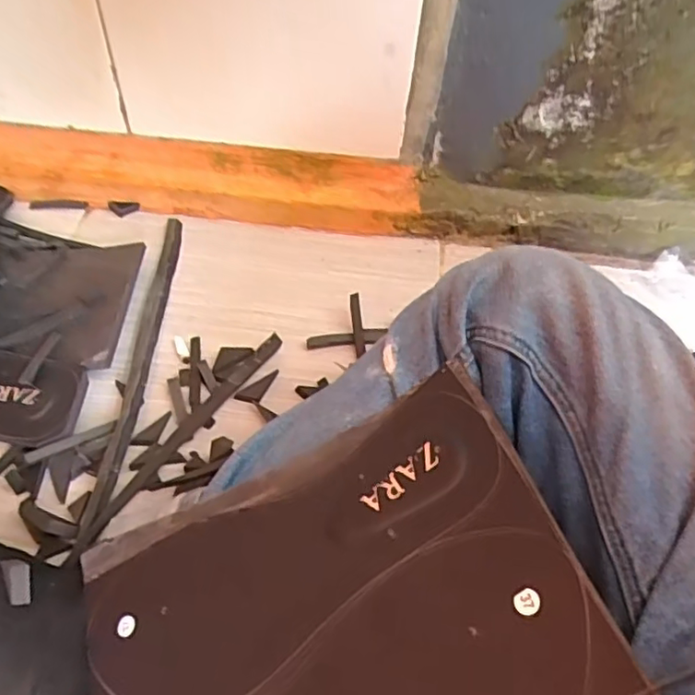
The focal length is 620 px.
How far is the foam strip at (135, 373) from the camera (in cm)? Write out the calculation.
Opposite edges: (181, 222), (85, 547)
True size ≈ 30.7 cm
Size in the image = √((181 − 85)² + (547 − 222)²) = 339 px
Depth = focal length × true size ÷ size in the image = 620 × 30.7 ÷ 339 = 56.1 cm
